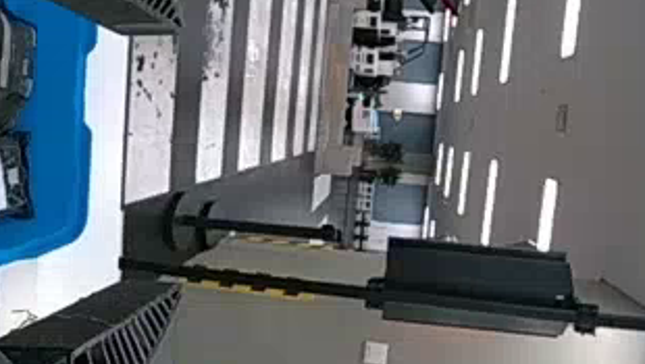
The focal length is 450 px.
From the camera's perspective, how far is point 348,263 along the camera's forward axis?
9.711ft

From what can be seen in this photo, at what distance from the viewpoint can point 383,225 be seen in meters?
12.423

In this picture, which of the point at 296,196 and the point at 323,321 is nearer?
the point at 323,321

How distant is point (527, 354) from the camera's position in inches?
94.04

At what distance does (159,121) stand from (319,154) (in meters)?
5.183

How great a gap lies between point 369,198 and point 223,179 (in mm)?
9364

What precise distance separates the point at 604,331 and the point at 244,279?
1.897m

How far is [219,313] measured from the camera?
2629mm

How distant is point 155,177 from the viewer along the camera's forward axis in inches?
89.71

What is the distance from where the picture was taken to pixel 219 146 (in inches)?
120.12

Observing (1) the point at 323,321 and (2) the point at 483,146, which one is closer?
(1) the point at 323,321

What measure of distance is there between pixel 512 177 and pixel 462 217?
2.753 meters

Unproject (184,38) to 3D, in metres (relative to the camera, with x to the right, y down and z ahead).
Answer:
(-0.725, -0.758, 2.368)

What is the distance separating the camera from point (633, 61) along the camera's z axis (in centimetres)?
287.8

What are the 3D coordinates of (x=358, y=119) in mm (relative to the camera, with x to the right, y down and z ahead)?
(780, -1323, 9428)

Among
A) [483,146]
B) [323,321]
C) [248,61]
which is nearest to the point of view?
[323,321]

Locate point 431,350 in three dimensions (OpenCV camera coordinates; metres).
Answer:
(0.598, 0.918, 2.468)

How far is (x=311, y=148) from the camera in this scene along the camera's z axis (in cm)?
660.8

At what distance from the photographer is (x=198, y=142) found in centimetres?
272.9

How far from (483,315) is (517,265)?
23.8cm

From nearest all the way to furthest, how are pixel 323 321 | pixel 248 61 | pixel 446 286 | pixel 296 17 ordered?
pixel 446 286 < pixel 323 321 < pixel 248 61 < pixel 296 17

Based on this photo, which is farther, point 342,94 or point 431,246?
point 342,94

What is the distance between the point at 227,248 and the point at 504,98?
4884 mm
